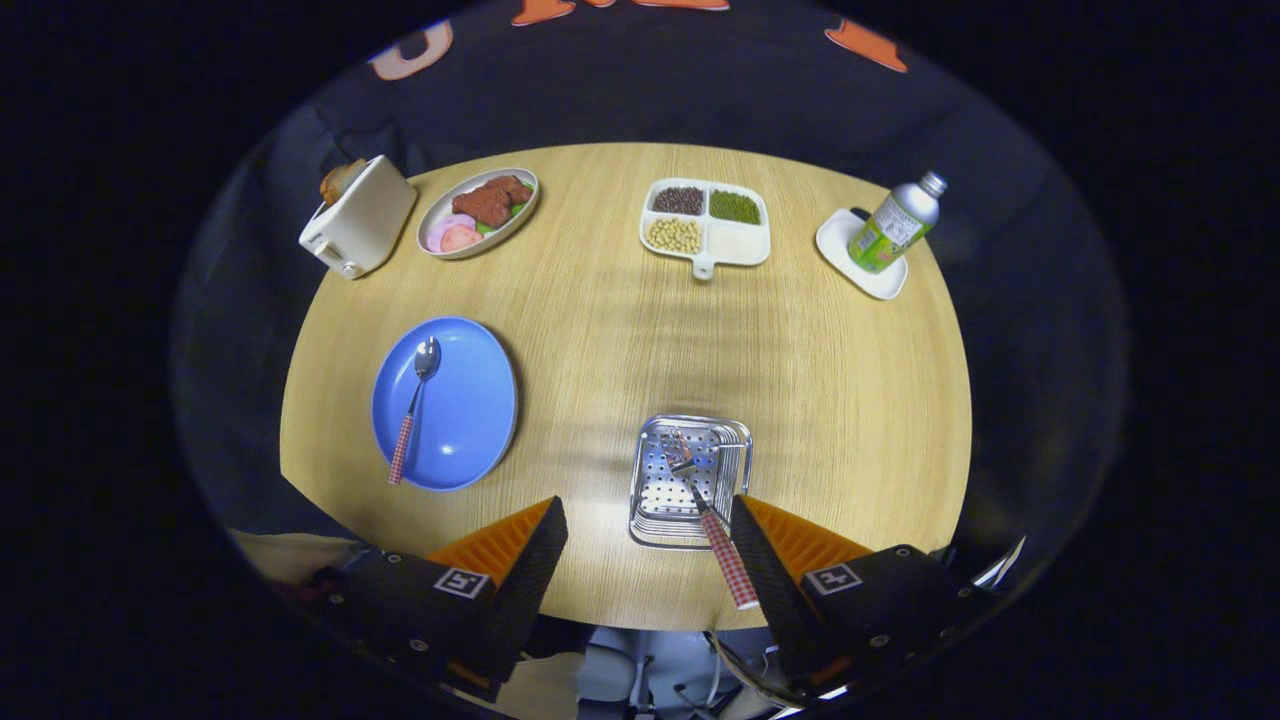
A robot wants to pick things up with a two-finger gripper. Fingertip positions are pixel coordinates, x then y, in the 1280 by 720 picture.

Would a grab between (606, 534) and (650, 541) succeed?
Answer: No

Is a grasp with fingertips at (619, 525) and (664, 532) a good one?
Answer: No

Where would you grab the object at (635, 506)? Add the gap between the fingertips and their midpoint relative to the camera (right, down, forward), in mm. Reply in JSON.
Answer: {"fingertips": [[608, 488], [663, 495]], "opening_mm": 49, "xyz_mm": [-11, 119, 269]}

